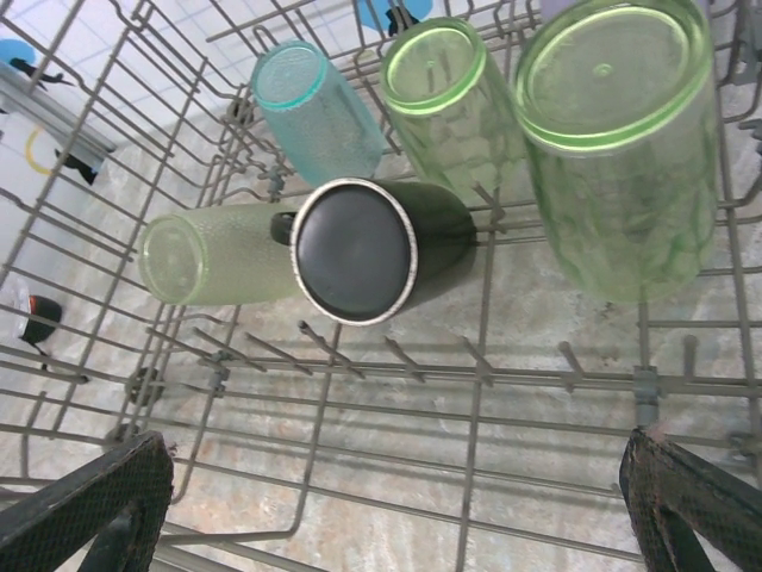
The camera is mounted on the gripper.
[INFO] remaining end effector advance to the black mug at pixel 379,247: 16 centimeters
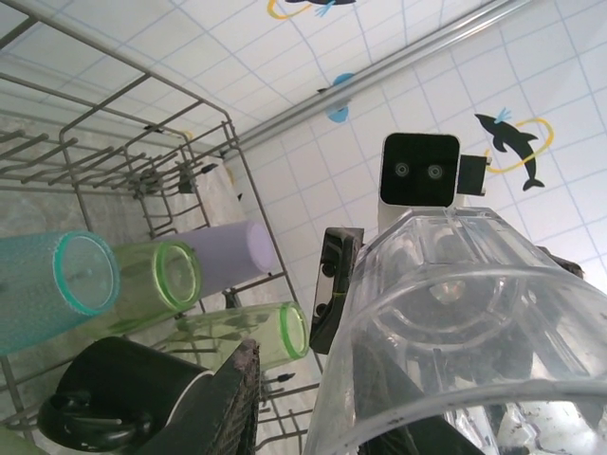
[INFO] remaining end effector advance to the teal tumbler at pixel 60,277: 10 centimeters
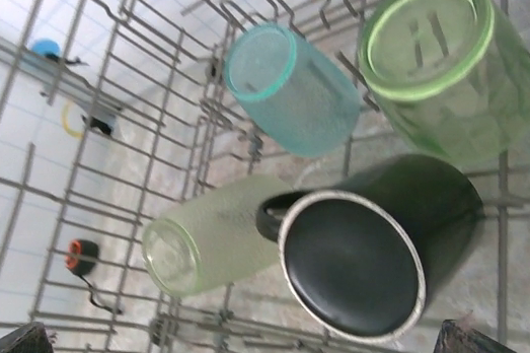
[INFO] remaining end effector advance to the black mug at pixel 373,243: 9 centimeters
